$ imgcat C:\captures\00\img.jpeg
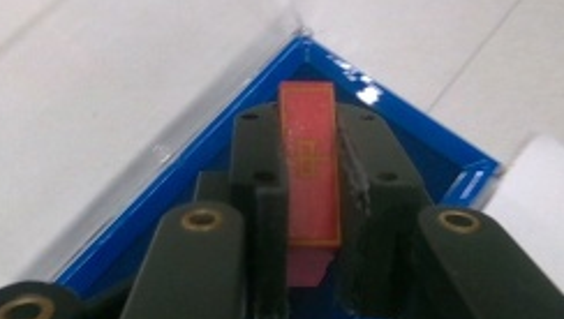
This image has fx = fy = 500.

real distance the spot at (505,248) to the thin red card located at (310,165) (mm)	43
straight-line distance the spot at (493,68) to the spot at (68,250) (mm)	171
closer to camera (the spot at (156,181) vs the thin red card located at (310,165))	thin red card located at (310,165)
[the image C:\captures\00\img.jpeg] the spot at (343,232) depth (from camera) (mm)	97
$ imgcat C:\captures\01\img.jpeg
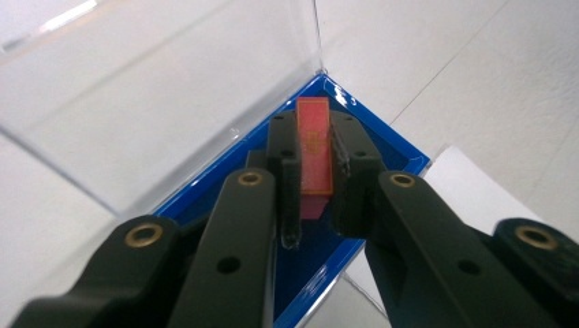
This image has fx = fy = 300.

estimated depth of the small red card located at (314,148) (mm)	104
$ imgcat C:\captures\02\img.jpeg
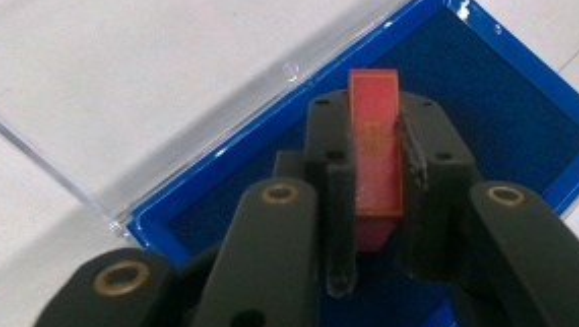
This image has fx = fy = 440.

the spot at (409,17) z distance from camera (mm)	144
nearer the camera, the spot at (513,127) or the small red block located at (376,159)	small red block located at (376,159)
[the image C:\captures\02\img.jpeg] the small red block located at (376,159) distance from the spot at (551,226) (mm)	42
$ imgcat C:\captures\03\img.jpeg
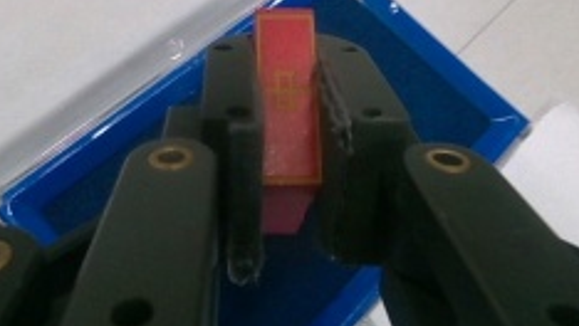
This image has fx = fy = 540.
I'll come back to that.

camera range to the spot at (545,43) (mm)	205
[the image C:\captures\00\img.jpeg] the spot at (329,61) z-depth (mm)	179
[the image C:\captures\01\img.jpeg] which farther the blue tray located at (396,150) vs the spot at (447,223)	blue tray located at (396,150)
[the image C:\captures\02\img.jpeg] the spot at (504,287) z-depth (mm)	61
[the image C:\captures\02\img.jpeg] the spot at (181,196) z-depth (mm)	124
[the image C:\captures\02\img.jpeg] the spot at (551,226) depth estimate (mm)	67
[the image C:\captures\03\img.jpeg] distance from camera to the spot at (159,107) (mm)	144
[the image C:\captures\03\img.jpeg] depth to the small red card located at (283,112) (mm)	103
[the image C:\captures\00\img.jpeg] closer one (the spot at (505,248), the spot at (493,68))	spot at (505,248)
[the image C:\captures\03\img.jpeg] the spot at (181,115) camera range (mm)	94
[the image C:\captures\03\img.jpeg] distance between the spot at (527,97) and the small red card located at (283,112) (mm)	124
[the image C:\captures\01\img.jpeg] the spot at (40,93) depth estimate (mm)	176
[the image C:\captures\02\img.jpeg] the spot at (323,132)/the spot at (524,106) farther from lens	spot at (524,106)
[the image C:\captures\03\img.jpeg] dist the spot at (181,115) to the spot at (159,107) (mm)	53
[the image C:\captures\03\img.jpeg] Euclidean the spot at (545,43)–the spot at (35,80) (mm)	180
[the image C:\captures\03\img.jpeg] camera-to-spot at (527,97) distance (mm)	194
